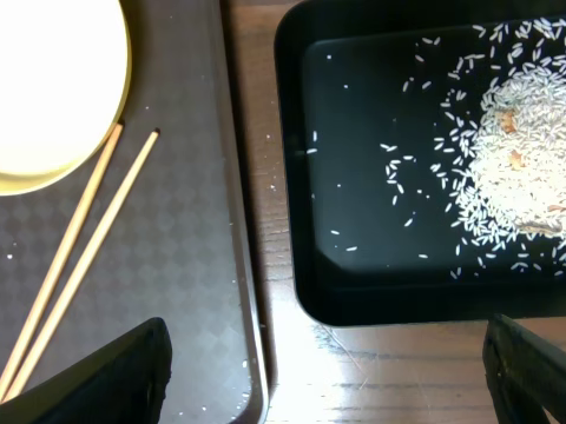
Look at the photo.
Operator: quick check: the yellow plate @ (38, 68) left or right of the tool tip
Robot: left
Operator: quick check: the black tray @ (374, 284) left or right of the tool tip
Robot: right
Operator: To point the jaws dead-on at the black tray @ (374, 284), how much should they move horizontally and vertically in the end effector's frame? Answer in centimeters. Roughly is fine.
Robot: 4 centimeters right / 8 centimeters down
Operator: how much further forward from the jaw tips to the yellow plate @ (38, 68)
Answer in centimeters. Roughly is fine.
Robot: 21 centimeters
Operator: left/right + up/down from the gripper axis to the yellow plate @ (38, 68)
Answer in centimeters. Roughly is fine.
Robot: 20 centimeters left / 5 centimeters up
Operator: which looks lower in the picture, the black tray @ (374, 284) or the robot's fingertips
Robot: the robot's fingertips
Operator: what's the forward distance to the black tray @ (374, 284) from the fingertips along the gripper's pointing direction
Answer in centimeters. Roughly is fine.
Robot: 15 centimeters
